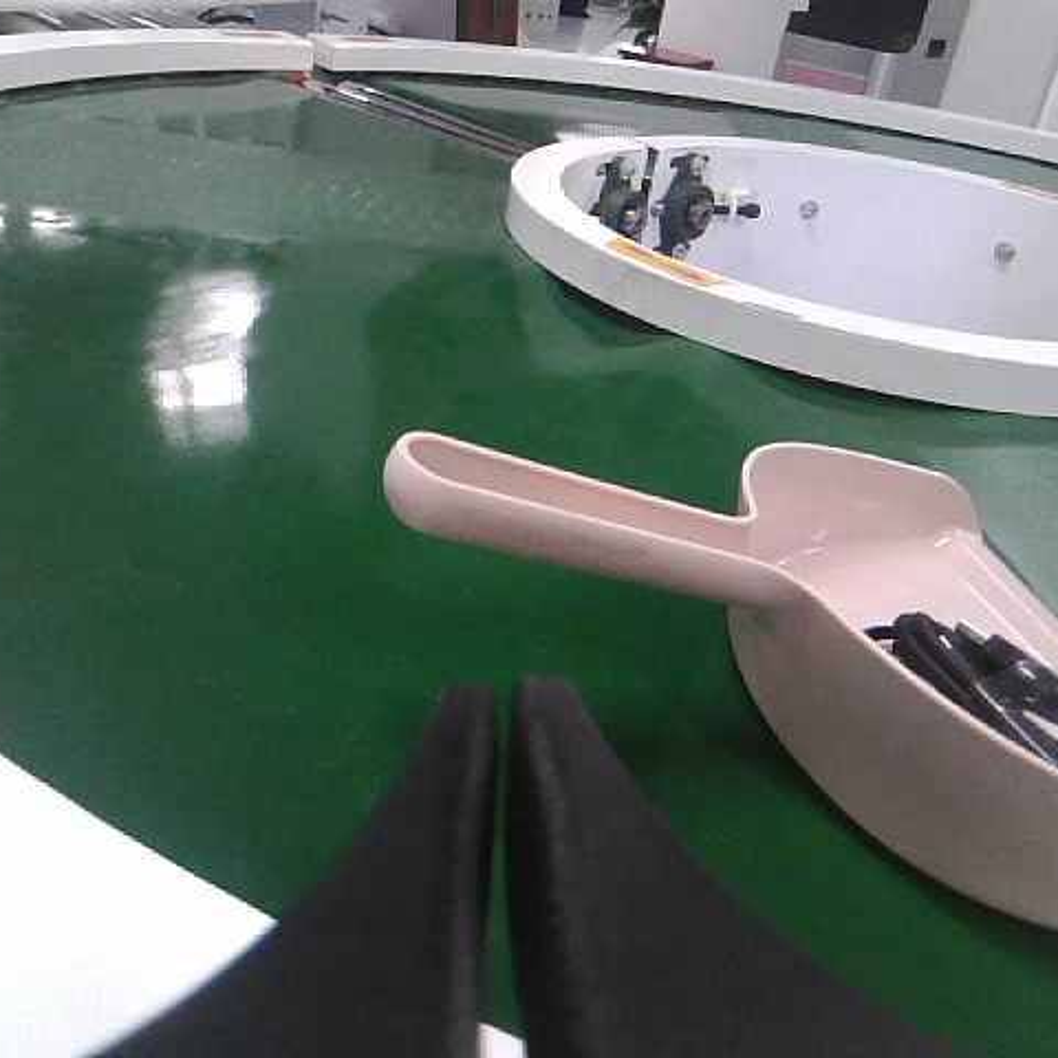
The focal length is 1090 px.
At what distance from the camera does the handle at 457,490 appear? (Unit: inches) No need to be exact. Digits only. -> 11
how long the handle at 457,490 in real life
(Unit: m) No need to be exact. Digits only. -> 0.12
